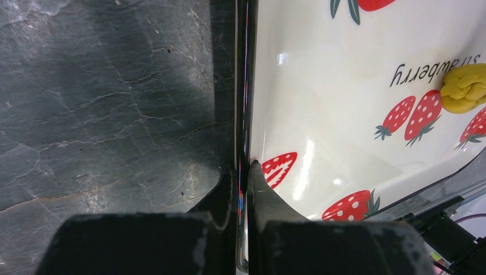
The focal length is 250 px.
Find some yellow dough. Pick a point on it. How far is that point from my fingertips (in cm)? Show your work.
Where the fingertips would meet: pixel (243, 169), depth ≈ 14.9 cm
Yellow dough: pixel (463, 91), depth ≈ 19.7 cm
Ahead = object depth - fingertip depth = 19.7 - 14.9 = 4.8 cm
Right of the fingertips ≈ 17.5 cm
Down from the fingertips ≈ -5.6 cm
Distance = sqrt(ahead^2 + right^2 + down^2) = sqrt(4.8^2 + 17.5^2 + (-5.6)^2) = 19.0 cm
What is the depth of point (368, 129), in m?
0.20
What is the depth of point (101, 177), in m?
0.12
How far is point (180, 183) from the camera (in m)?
0.14
